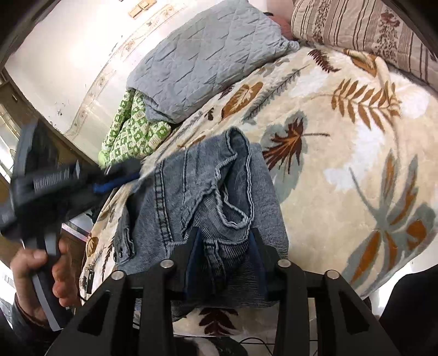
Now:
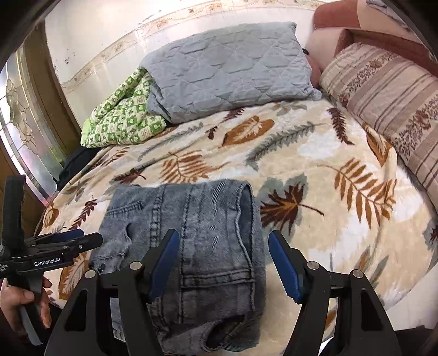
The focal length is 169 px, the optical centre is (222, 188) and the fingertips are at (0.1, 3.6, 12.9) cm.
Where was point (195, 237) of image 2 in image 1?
[195, 189]
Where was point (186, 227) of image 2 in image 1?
[186, 183]
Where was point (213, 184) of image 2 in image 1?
[207, 141]
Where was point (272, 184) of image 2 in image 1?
[272, 130]
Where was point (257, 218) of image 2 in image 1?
[257, 156]
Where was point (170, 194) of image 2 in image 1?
[170, 159]
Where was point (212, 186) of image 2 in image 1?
[206, 142]
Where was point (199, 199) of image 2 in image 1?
[196, 155]
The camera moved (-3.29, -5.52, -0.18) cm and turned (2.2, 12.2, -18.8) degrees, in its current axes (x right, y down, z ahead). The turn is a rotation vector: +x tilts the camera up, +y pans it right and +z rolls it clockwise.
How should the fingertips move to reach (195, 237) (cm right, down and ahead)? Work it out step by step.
In image 1: (195, 189)
Lens distortion: small
Corrected for the turn = (195, 189) rotated by (-2.2, -12.2, 18.8) degrees = (157, 180)
Parallax in y = 180 - 237 = -57 px
Pixels from centre = 180 - 188 = -8 px
Depth = (focal length * move down - pixels from centre * move ahead) / parallax = (169 * (-5.52) - (-8) * (-0.18)) / (-57) = (-932.88 - 1.44) / (-57) = -934.32 / (-57) = 16.4 cm
Right of the camera ~ -2.8 cm
Down from the camera ~ 5.0 cm
From the fingertips = (right, down, depth) - fingertips = (-2.8, 5.0, 16.4) - (0.1, 3.6, 12.9) = (-2.9, 1.4, 3.5) cm
Between the fingers? no
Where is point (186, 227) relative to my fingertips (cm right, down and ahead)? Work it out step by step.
In image 1: (186, 183)
Lens distortion: small
Corrected for the turn = (186, 183) rotated by (-2.2, -12.2, 18.8) degrees = (150, 171)
Parallax in y = 171 - 227 = -56 px
Pixels from centre = 171 - 188 = -17 px
Depth = (focal length * move down - pixels from centre * move ahead) / parallax = (169 * (-5.52) - (-17) * (-0.18)) / (-56) = (-932.88 - 3.06) / (-56) = -935.94 / (-56) = 16.7 cm
Right of the camera ~ -3.6 cm
Down from the camera ~ 4.1 cm
From the fingertips = (right, down, depth) - fingertips = (-3.6, 4.1, 16.7) - (0.1, 3.6, 12.9) = (-3.7, 0.5, 3.8) cm
Between the fingers? no
